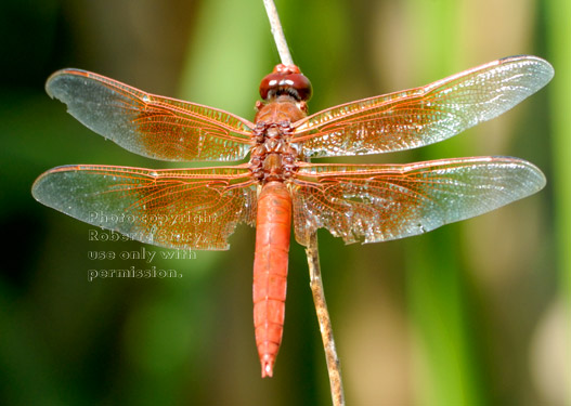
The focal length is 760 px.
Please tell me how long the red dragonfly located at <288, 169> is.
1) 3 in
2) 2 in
1) 3 in
